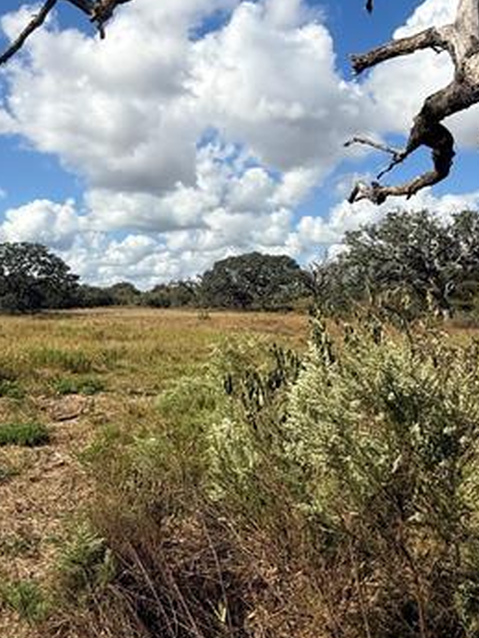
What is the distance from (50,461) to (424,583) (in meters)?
6.06

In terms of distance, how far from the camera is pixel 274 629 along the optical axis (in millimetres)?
3804

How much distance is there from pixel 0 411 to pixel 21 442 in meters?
2.46

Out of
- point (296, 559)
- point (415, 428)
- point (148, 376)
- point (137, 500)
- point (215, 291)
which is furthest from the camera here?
point (215, 291)

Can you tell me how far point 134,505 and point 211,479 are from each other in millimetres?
707

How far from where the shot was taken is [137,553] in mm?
4387

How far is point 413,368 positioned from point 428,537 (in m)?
0.97

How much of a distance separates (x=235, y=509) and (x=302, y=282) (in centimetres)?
152

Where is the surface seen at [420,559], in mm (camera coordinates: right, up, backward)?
(953, -1275, -3583)

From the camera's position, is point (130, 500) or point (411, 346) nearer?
point (411, 346)

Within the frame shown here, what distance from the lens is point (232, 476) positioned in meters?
4.19

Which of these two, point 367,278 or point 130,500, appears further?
point 130,500

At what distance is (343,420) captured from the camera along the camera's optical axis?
321 centimetres

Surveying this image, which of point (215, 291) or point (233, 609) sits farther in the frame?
point (215, 291)

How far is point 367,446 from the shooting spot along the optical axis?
3121 millimetres

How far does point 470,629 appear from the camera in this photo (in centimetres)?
308

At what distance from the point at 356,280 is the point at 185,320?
3534 cm

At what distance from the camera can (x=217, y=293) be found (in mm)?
78446

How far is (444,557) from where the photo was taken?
3.37 m

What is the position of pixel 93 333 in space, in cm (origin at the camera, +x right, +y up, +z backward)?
(-648, -61, -2759)

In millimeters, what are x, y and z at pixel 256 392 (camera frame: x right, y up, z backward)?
(104, -528, -4705)

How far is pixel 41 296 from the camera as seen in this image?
66.6 m

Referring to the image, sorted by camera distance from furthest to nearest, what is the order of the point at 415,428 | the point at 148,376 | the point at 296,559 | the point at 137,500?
the point at 148,376
the point at 137,500
the point at 296,559
the point at 415,428
